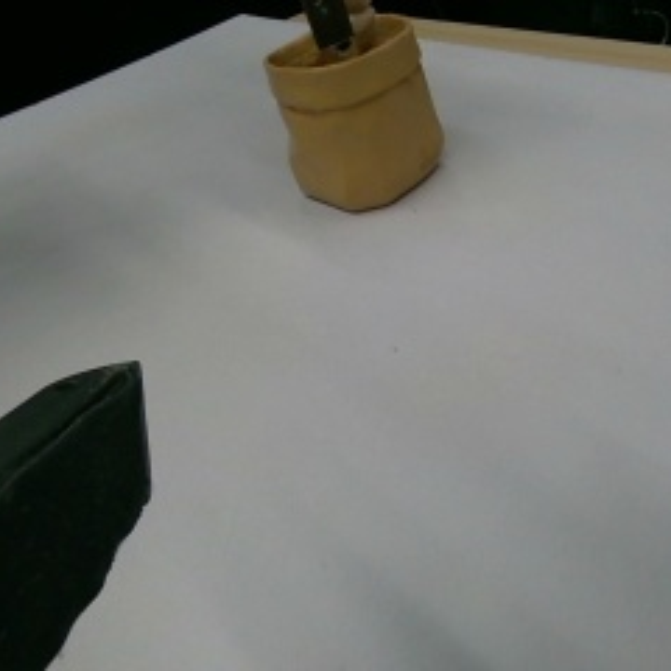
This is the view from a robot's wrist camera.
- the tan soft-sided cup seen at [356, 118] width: 7cm.
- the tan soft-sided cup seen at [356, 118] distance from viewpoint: 29cm.
